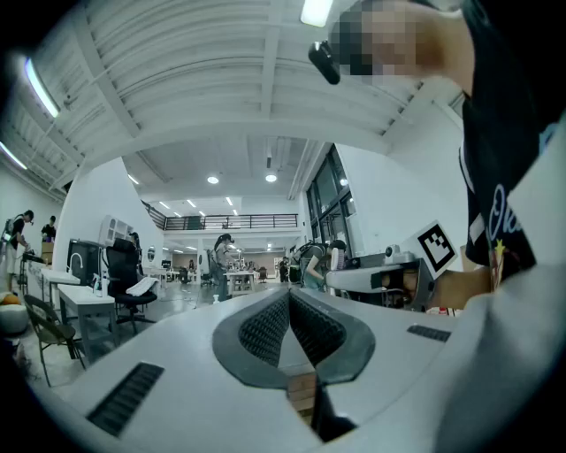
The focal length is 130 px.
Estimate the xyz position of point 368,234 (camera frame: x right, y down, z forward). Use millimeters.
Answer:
(1645, 185, 2375)

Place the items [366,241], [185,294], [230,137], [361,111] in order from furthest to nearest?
1. [230,137]
2. [185,294]
3. [366,241]
4. [361,111]

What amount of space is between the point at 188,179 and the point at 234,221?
11.829ft

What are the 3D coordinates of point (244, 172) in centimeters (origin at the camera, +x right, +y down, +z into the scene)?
(-215.2, -281.5, 668.7)

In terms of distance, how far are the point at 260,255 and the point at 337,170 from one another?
553.1 cm

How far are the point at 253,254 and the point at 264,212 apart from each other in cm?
235.0

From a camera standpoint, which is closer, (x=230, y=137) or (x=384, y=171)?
(x=384, y=171)

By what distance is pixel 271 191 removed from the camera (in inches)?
292.40

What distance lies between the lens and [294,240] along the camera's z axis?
7.235 meters

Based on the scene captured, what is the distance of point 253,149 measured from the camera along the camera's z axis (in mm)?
5305

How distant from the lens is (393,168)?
1.688m

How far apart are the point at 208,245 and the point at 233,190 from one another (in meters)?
3.275

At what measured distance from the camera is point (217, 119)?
3.861 ft

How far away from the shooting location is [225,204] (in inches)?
328.80

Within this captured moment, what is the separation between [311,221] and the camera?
20.130 feet

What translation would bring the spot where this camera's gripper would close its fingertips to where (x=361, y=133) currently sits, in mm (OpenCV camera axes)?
(1116, -1416, 1461)

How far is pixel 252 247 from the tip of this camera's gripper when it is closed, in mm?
7420

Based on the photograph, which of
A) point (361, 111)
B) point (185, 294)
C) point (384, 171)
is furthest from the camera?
point (185, 294)

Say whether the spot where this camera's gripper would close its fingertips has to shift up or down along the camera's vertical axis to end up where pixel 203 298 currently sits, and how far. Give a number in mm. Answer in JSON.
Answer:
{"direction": "down", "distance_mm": 1890}

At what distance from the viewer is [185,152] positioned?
4.658 metres

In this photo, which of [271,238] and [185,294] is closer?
[185,294]

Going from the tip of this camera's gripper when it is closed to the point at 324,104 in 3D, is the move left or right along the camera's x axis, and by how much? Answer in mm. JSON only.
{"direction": "right", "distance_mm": 474}

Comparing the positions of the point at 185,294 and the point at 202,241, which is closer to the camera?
the point at 185,294

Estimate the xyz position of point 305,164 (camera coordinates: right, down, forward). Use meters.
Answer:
(0.867, -2.577, 5.254)

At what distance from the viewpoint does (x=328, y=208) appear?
4.363 metres

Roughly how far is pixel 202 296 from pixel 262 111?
14.245 ft

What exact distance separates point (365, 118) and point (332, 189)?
10.247 ft
